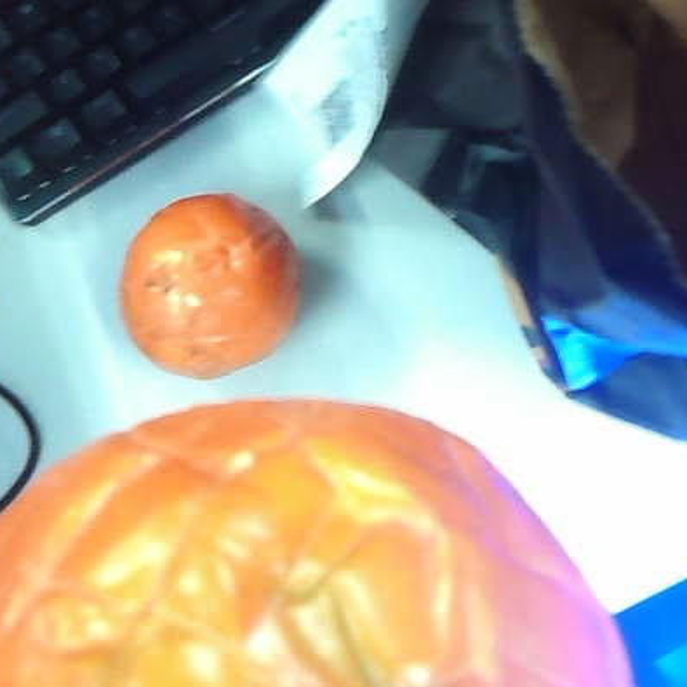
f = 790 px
> Is the glossy wrinkled orange at (x=213, y=268) or the black keyboard at (x=105, y=9) the nearer one?
the glossy wrinkled orange
> Estimate the glossy wrinkled orange at (x=213, y=268)'s real width, not how big it looks in the image.
Roughly 71 millimetres.
> How far does the glossy wrinkled orange at (x=213, y=268) sit from the black keyboard at (x=105, y=9)?
Best guess: 153 millimetres.
